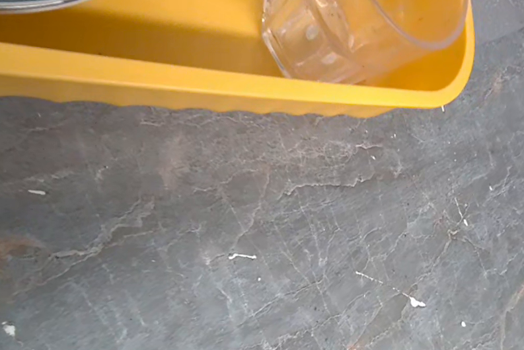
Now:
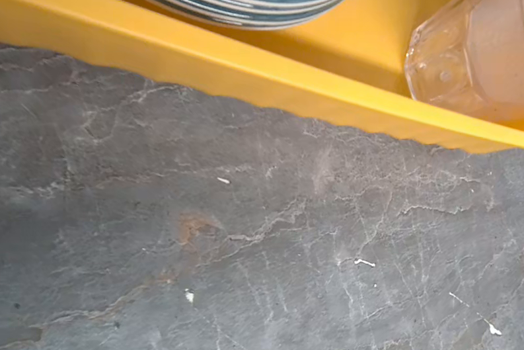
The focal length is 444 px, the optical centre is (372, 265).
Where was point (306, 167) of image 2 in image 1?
[149, 161]
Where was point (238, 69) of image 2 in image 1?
out of view
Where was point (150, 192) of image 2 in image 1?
out of view
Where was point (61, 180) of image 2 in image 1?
out of view
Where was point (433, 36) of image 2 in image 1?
out of view
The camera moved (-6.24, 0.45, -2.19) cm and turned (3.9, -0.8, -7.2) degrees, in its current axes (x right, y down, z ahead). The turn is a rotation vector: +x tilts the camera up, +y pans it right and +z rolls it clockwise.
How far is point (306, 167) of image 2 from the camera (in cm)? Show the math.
Match in image 1: (149, 161)
Lens distortion: small, but non-square pixels can throw off triangulation
Depth: about 23.9 cm
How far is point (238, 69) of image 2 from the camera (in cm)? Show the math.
Match in image 1: out of view, so can't triangulate
Depth: about 14.1 cm
